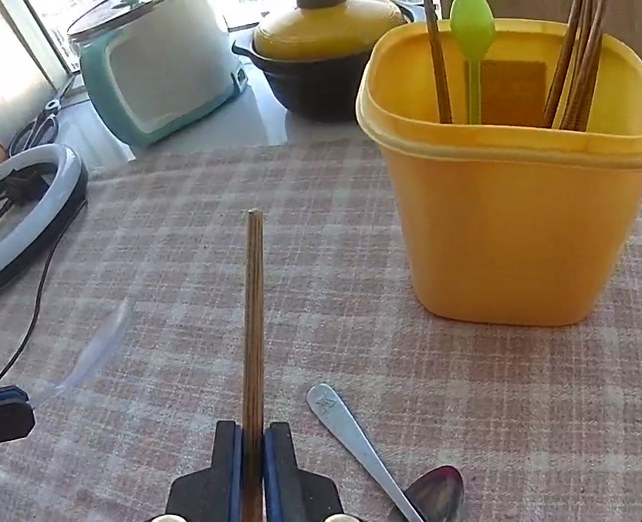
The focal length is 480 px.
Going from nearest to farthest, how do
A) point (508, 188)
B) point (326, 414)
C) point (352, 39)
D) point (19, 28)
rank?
1. point (508, 188)
2. point (326, 414)
3. point (352, 39)
4. point (19, 28)

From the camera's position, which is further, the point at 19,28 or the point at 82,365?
the point at 19,28

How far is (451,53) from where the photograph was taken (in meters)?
0.245

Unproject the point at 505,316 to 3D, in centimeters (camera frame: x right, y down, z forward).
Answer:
(10.8, 3.0, 26.1)

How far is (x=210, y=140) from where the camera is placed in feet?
1.552

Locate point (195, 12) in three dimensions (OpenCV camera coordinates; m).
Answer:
(-0.121, -0.265, 0.440)

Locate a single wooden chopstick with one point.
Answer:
(252,313)

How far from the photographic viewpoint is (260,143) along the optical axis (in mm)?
450

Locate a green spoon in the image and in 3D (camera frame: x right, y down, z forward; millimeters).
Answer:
[471, 19], at (86, -131, 226)

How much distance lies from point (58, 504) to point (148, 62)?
1.334 feet

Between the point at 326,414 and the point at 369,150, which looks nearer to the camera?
the point at 326,414

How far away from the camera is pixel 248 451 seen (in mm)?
113

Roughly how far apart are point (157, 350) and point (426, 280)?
0.184m

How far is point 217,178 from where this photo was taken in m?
0.421

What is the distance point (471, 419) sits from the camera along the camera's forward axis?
0.238 m

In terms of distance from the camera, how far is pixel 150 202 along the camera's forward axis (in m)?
0.422

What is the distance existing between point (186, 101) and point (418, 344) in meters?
0.362

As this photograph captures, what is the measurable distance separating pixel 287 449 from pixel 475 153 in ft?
0.410

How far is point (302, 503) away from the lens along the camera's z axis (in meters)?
0.085
